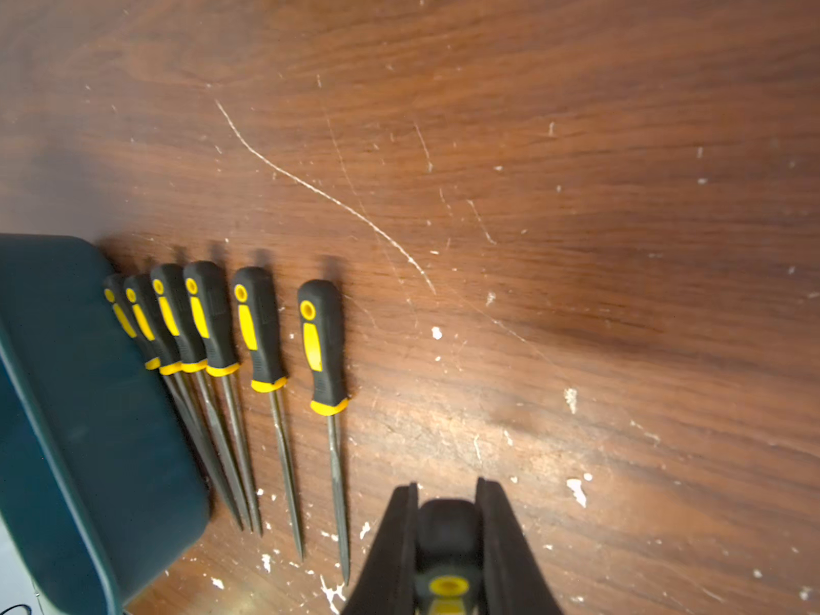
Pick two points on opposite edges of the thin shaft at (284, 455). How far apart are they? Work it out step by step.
True size ≈ 10.3 cm
Opposite edges: (273, 390), (303, 559)
Size in pixels = √((303 − 273)² + (559 − 390)²) = 172 px
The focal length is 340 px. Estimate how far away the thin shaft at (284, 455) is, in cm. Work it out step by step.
Distance = focal length × true size / size in pixels = 340 × 10.3 / 172 = 20.4 cm
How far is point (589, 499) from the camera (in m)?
0.135
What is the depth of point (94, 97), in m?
0.210
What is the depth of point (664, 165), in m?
0.106
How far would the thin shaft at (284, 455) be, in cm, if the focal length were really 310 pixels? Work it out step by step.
Distance = focal length × true size / size in pixels = 310 × 10.3 / 172 = 18.6 cm
